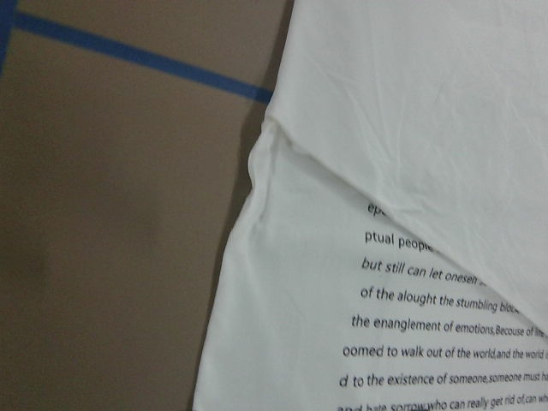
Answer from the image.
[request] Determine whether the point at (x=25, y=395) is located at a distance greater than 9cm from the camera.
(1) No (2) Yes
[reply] 2
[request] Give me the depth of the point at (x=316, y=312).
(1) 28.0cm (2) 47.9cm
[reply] 1
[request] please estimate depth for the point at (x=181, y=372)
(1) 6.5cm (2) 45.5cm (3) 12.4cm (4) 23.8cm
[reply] 4
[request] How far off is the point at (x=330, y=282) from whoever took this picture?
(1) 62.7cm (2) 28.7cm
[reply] 2
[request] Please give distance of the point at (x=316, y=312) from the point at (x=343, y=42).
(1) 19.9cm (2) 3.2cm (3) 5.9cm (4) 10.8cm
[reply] 1
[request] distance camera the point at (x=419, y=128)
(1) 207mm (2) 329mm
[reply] 2
